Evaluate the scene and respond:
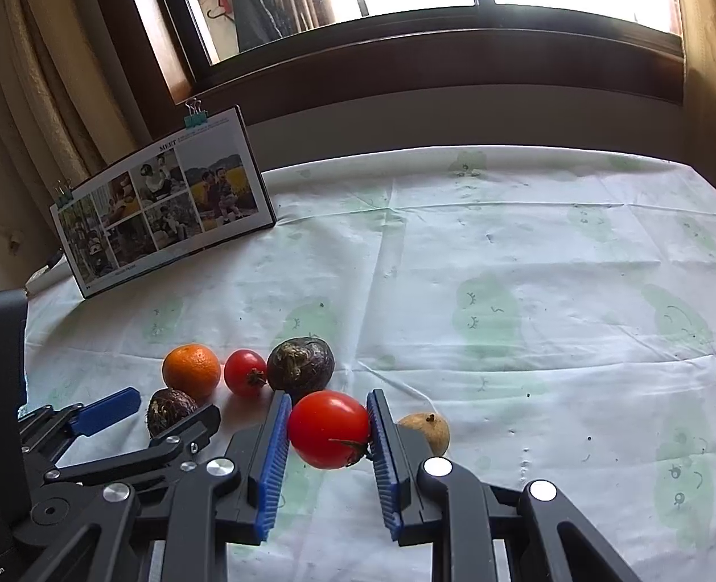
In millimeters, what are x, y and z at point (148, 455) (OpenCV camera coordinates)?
(-88, 69, 116)

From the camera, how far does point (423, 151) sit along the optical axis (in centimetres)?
38.6

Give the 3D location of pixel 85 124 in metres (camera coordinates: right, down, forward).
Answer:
(-0.637, -0.416, 0.578)

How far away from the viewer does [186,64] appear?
0.676 meters

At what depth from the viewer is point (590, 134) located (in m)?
0.538

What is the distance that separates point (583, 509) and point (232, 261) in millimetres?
345

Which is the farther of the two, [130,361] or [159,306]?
[159,306]

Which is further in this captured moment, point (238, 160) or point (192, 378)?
point (238, 160)

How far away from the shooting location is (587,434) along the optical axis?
0.447ft

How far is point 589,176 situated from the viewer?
1.062 feet

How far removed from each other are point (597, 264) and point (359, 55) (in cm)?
57.7

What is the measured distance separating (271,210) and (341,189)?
85 mm

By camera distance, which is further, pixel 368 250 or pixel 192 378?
pixel 368 250

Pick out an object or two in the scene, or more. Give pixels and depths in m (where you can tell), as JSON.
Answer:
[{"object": "red tomato", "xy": [329, 429], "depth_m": 0.103}, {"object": "round table", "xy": [560, 306], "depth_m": 0.203}, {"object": "small tan fruit", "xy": [428, 429]}]

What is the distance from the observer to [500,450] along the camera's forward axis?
145 mm

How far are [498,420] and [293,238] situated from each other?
253 mm

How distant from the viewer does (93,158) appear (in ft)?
2.099

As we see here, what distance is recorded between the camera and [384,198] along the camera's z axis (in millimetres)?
358
